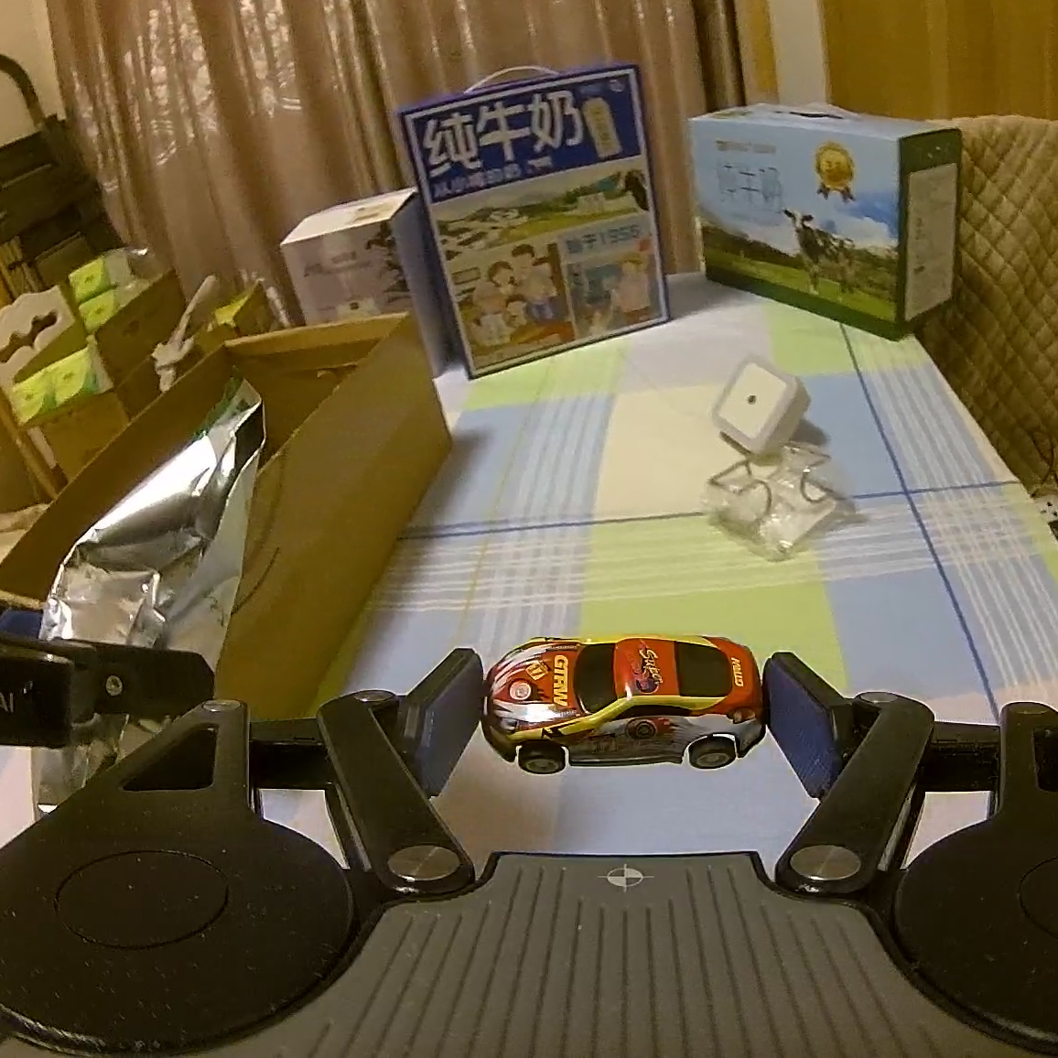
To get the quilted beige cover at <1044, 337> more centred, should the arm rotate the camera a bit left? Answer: no
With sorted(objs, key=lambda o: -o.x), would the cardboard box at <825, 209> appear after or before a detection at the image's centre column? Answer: before
